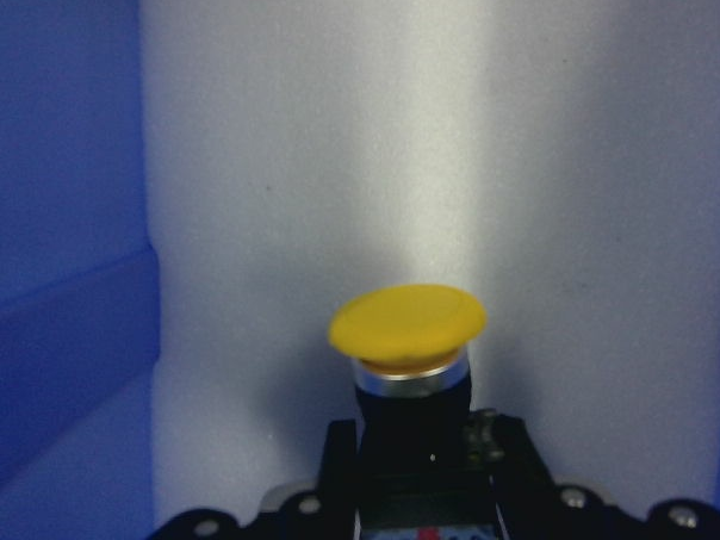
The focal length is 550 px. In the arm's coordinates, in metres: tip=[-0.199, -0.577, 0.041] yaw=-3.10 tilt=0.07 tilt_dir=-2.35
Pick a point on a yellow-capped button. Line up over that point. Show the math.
Yellow-capped button: pixel (401, 326)
Where the gripper would land: (424, 453)
Error right in the image: about -0.006 m
Error up in the image: about 0.041 m
Image right, in the arm's axes = (cos(yaw), sin(yaw)) = (cos(-3.10), sin(-3.10)) = (-0.999, -0.042)
Image up, in the arm's axes = (-sin(yaw), cos(yaw)) = (0.042, -0.999)
Move = error right * image right + error up * image up = -0.006 * (-0.999, -0.042) + 0.041 * (0.042, -0.999) = (0.008, -0.041) m
Target = tip + move = (-0.199, -0.577) + (0.008, -0.041) = (-0.191, -0.618) m
Length of the move = sqrt(0.008^2 + (-0.041)^2) = 0.042 m
Lined up before the move (within 0.02 m)? 0.042 >= 0.02, so no
